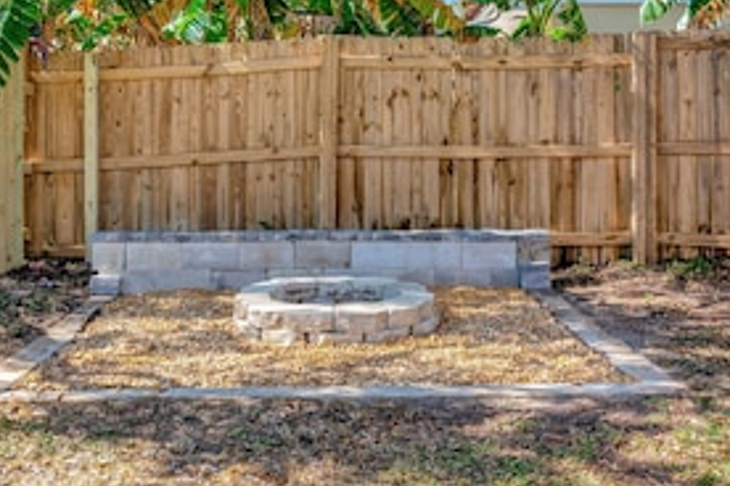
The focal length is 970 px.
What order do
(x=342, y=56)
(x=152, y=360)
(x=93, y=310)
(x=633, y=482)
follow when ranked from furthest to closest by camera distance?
(x=342, y=56) > (x=93, y=310) > (x=152, y=360) > (x=633, y=482)

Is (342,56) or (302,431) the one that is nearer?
(302,431)

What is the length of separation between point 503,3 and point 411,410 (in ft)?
18.9

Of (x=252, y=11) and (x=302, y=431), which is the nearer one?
(x=302, y=431)

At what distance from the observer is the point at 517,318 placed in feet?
21.5

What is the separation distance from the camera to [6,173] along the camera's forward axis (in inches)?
314

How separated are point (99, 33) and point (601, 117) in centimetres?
570

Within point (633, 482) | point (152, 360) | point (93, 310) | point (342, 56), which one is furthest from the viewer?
point (342, 56)

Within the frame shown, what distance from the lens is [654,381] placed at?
16.4ft

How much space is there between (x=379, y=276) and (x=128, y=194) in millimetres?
2380

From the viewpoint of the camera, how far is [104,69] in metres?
8.21

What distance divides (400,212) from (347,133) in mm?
823

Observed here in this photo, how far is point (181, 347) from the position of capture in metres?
5.81

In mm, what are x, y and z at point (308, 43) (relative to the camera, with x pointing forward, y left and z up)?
(8068, 484, 1698)

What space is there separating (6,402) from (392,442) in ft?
6.22

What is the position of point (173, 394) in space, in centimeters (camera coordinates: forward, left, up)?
(478, 93, -73)

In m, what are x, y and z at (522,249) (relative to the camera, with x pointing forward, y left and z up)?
(7.64, -1.23, -0.04)

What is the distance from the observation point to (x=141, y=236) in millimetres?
7533

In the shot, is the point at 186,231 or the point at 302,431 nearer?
the point at 302,431

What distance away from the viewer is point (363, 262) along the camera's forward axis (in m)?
7.56

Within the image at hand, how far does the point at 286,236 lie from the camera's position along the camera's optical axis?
24.8 feet

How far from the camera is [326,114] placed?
8107 mm

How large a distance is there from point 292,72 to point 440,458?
4886 millimetres
